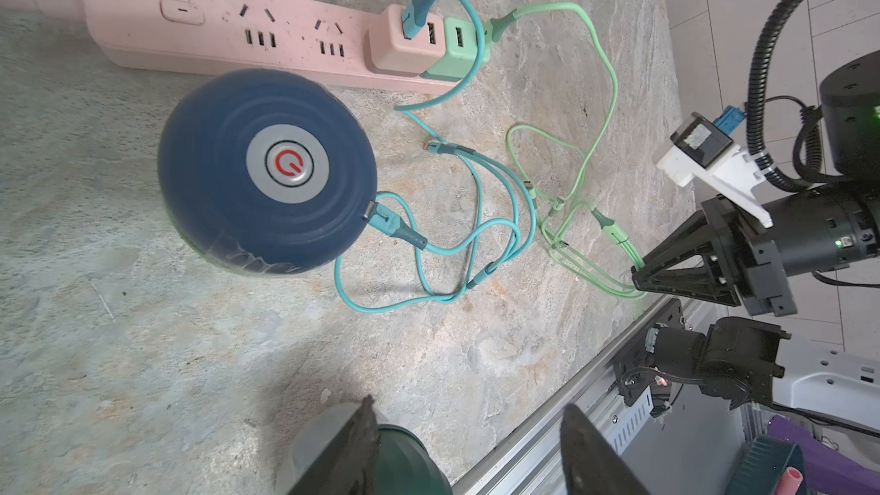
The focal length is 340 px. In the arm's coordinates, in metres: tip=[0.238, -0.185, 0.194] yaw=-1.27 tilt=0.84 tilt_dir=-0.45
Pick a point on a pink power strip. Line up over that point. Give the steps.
Pink power strip: pixel (157, 25)
Spot straight below the gripper: (315, 322)
Error right in the image ~ -0.090 m
Error up in the image ~ 0.155 m
Image right, in the arm's axes = (cos(yaw), sin(yaw)) = (cos(-1.27), sin(-1.27)) = (0.296, -0.955)
Image up, in the arm's axes = (-sin(yaw), cos(yaw)) = (0.955, 0.296)
Move = error right * image right + error up * image up = -0.090 * (0.296, -0.955) + 0.155 * (0.955, 0.296) = (0.121, 0.132) m
New position = tip + move = (0.238, -0.185) + (0.121, 0.132) = (0.359, -0.053) m
Length of the move = sqrt(0.121**2 + 0.132**2) = 0.179 m
Lined up already (within 0.02 m)? 0.179 >= 0.02, so no
